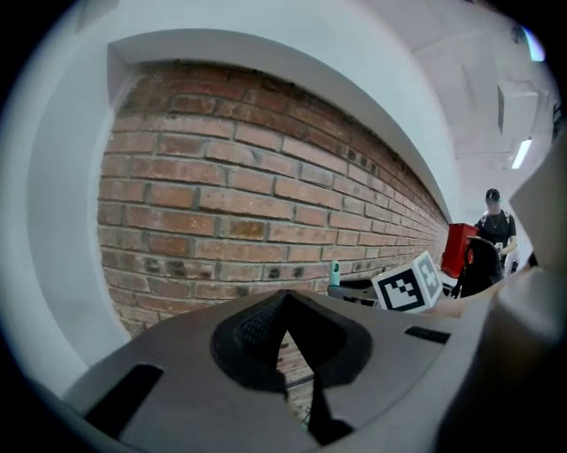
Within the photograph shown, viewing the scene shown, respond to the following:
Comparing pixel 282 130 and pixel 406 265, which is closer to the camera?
pixel 406 265

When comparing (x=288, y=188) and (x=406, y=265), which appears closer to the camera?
(x=406, y=265)

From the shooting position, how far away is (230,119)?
262mm

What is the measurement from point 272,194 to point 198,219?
0.19 metres

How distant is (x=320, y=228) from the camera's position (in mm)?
400

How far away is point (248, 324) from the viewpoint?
63mm

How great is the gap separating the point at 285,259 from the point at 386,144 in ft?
2.17

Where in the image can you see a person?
(492, 221)

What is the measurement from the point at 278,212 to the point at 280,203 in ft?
0.08

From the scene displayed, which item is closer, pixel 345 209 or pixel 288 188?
pixel 288 188

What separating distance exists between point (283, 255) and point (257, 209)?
0.14 meters

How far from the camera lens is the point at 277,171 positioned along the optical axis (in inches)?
12.87

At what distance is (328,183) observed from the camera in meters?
0.39

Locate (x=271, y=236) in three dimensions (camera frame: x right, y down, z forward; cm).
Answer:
(-3.4, 3.0, 34.6)

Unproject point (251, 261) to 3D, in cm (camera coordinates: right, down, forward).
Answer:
(-8.7, 9.4, 33.5)

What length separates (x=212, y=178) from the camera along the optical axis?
0.896 feet

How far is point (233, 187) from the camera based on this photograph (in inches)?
11.58

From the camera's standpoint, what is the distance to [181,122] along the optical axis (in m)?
0.22
